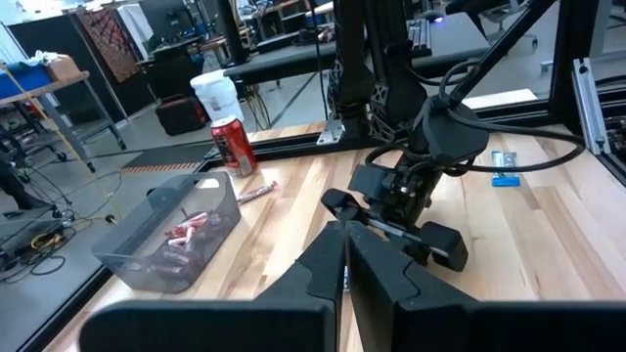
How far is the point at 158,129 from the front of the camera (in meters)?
4.533

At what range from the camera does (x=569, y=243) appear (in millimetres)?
342

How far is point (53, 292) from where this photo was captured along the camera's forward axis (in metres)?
2.008

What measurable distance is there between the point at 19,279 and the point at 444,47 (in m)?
3.042

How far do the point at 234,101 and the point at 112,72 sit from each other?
2792mm

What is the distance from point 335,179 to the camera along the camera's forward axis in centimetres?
58.1

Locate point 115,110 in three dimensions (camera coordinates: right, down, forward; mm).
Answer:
(-3192, -1101, 5017)

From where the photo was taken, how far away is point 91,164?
4.035m

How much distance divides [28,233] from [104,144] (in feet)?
7.316

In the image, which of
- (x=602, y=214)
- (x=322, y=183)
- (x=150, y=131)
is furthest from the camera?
(x=150, y=131)

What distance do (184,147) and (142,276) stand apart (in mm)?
3564

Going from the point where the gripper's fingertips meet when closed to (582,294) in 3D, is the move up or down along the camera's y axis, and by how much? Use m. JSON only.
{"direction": "down", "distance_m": 0.089}

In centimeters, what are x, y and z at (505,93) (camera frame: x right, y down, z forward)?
(42.0, -19.0, 69.8)

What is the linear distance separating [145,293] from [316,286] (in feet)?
1.586

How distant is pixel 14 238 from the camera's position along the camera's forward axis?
2.667 m

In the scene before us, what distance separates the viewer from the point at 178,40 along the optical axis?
4227 millimetres

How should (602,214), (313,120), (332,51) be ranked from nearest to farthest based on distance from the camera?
1. (602,214)
2. (332,51)
3. (313,120)

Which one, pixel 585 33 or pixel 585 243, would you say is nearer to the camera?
pixel 585 243

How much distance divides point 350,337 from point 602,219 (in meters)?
0.314

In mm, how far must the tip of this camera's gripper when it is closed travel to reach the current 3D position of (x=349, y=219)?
297

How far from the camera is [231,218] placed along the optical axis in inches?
20.75

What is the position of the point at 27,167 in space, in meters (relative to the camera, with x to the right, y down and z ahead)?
(-3.237, -0.126, 3.524)

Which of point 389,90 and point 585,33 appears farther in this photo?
point 585,33

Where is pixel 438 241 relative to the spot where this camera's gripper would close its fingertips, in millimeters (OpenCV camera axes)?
(116, 45, 214)

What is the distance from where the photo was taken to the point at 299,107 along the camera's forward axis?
3.680 metres

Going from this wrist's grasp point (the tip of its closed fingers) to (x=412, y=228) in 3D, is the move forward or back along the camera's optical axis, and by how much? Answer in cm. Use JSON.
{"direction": "forward", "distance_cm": 25.0}

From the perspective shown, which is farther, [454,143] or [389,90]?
[389,90]
